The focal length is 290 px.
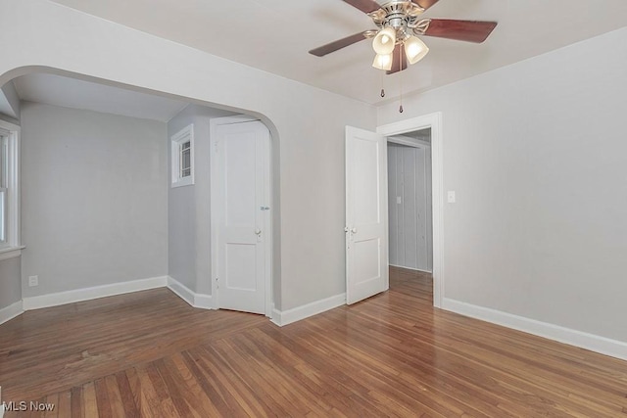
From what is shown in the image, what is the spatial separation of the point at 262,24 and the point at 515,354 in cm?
322

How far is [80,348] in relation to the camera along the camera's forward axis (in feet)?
8.16

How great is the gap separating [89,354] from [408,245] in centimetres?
486

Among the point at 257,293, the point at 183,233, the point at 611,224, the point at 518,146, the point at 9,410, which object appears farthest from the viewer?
the point at 183,233

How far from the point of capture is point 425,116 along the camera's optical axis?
11.2 feet

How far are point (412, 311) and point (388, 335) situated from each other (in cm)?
70

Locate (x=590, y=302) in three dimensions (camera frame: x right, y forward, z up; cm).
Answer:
(228, 237, -78)

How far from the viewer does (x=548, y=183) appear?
2.57 meters

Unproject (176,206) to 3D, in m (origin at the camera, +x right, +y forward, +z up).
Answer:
(-1.96, 4.12, 0.04)

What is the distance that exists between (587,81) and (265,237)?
3.21 metres

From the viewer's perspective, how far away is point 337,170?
3.47 meters

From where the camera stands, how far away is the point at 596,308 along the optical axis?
234 centimetres

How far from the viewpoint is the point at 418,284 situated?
4379 millimetres

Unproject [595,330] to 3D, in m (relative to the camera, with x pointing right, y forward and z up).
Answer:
(2.30, 2.34, -0.99)

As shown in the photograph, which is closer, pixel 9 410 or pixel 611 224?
pixel 9 410

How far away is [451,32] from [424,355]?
2313mm

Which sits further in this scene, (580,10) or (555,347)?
(555,347)

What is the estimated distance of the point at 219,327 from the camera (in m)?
2.92

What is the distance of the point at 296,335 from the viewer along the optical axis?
2.72m

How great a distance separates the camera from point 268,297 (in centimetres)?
318

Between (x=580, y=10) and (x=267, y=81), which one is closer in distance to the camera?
(x=580, y=10)

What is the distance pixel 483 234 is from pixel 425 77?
69.0 inches

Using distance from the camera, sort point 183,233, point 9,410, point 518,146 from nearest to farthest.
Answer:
point 9,410
point 518,146
point 183,233
